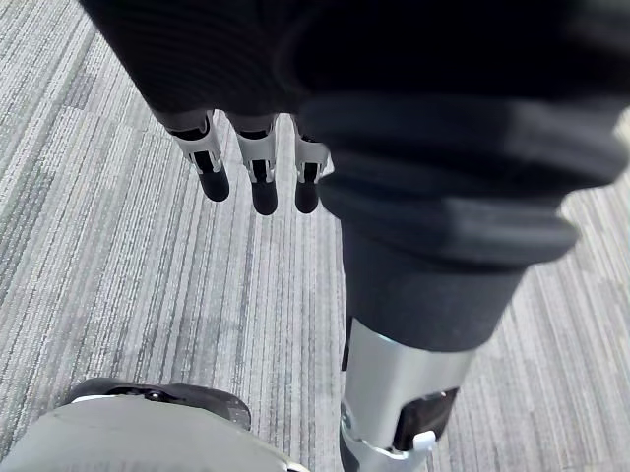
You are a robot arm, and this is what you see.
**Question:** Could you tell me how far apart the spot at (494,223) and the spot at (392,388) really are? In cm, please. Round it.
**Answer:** Best guess: 5 centimetres.

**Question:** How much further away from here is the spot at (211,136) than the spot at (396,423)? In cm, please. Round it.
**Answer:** Around 5 centimetres deeper.

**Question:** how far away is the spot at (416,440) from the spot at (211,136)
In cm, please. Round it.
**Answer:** Somewhere around 14 centimetres.

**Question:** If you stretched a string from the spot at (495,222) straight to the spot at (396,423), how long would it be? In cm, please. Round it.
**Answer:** approx 6 centimetres

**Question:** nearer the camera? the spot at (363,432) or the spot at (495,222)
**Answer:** Closer: the spot at (495,222)

